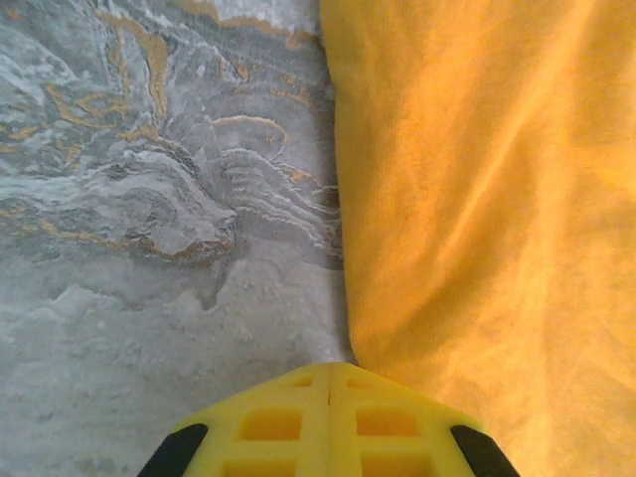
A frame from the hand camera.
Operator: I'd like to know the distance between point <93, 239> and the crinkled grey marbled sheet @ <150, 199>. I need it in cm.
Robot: Around 1.4 cm.
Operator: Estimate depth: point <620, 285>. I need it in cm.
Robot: Around 11.6 cm.
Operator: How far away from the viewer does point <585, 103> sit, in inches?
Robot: Around 4.4 in.
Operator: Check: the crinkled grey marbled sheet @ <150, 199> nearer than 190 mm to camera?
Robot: Yes.
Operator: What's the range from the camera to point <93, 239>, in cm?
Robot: Around 8.2 cm.
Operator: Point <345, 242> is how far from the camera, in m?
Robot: Around 0.096 m.
